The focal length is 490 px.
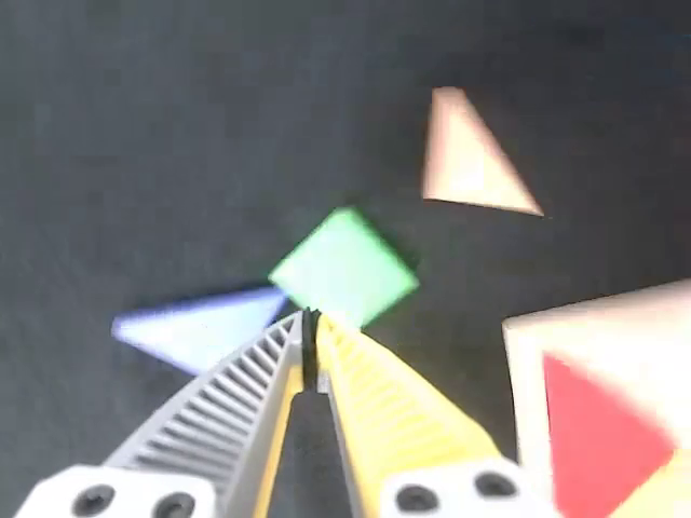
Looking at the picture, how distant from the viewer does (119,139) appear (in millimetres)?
162

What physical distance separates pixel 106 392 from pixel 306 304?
3.52 inches

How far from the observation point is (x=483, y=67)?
0.499 ft

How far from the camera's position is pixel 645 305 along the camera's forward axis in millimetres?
174

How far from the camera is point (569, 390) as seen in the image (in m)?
0.180

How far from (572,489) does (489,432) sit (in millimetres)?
40

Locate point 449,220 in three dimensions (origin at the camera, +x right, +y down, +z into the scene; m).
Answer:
(0.039, -0.011, 0.167)

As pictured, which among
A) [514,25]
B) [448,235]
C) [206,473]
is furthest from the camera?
[448,235]

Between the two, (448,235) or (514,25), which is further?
(448,235)

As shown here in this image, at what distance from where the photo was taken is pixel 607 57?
150mm

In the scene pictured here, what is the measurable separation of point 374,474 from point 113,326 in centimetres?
13.5

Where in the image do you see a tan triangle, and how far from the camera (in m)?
(466, 158), 0.154 m

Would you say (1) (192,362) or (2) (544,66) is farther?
(1) (192,362)

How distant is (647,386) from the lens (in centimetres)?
18.2

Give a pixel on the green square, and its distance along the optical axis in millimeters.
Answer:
(343,267), 163 millimeters

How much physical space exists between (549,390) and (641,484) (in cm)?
6.0

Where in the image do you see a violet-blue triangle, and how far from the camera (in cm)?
(201,328), 17.6 cm

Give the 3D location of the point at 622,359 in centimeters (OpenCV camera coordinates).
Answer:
(10.4, 3.9, 17.8)

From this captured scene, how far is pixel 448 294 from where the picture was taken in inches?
6.91

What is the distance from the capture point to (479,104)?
15.5cm
